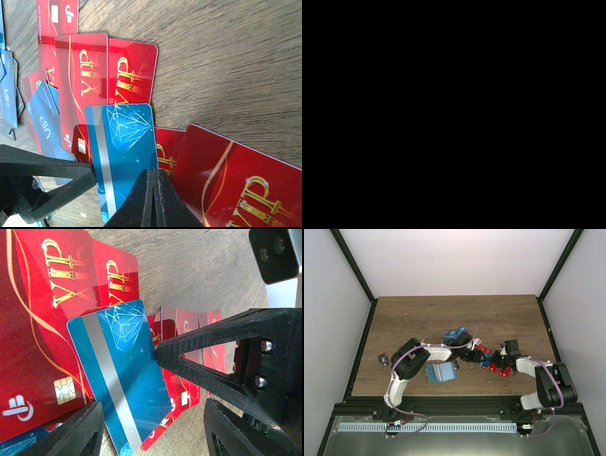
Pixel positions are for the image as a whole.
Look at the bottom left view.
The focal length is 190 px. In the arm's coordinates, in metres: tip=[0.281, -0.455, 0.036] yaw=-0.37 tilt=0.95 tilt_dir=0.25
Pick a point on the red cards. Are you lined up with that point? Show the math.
Red cards: at (43, 323)
Going straight down, the gripper lands at: (125, 404)
Gap right in the picture ≈ -0.045 m
Gap up in the picture ≈ 0.042 m
Picture right, in the arm's axes = (cos(yaw), sin(yaw)) = (cos(-0.37), sin(-0.37)) = (0.932, -0.362)
Picture up, in the arm's axes = (-sin(yaw), cos(yaw)) = (0.362, 0.932)
Move = gap right × picture right + gap up × picture up = -0.045 × (0.932, -0.362) + 0.042 × (0.362, 0.932) = (-0.027, 0.055) m
New position = tip + move = (0.281, -0.455) + (-0.027, 0.055) = (0.254, -0.400) m
Length of the move = √((-0.027)² + 0.055²) = 0.061 m
Lined up (within 0.02 m)? 0.061 ≥ 0.02, so no
